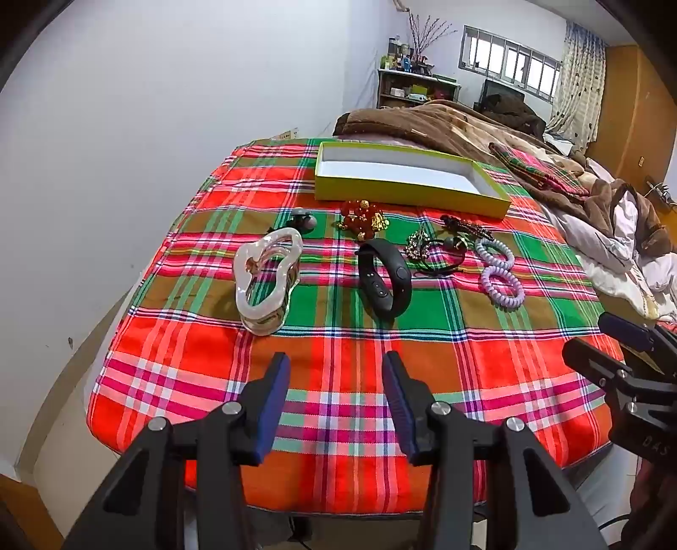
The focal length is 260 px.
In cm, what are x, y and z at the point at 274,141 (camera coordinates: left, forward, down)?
(12.6, 47.8, -31.9)

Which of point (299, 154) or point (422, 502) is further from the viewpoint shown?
point (299, 154)

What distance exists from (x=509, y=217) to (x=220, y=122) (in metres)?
1.040

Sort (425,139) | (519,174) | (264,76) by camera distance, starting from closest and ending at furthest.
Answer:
(425,139) → (519,174) → (264,76)

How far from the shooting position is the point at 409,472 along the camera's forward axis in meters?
0.125

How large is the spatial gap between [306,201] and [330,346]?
7.89 inches

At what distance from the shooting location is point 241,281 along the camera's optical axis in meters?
0.181

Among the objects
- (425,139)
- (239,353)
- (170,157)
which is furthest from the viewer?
(170,157)

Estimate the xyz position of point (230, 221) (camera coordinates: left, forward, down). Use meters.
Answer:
(0.120, 0.277, -0.080)

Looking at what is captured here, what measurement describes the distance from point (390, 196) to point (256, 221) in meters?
0.163

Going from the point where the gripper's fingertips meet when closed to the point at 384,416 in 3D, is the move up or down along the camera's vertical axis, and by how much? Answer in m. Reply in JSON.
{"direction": "down", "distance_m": 0.045}

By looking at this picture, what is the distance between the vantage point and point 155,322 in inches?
7.33

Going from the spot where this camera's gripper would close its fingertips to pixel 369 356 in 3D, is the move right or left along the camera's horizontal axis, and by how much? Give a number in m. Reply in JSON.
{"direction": "right", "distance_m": 0.025}

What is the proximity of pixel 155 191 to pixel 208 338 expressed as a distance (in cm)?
84.0

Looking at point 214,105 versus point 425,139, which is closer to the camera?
point 425,139

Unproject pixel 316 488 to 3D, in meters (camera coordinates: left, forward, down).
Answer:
(0.010, 0.119, 0.113)

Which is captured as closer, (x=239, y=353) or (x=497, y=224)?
(x=239, y=353)

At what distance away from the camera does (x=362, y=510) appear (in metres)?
0.110

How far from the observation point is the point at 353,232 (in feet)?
0.894

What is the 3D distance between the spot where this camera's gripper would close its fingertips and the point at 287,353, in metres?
0.059

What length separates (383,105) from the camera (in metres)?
1.984

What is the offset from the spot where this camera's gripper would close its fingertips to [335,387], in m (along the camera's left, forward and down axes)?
(-0.001, 0.033, 0.029)

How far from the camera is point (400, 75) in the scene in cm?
173.4

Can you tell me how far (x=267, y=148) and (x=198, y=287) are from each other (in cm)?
36.4

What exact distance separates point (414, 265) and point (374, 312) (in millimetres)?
73

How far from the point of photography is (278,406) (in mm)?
94

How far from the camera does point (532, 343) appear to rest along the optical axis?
0.184 m
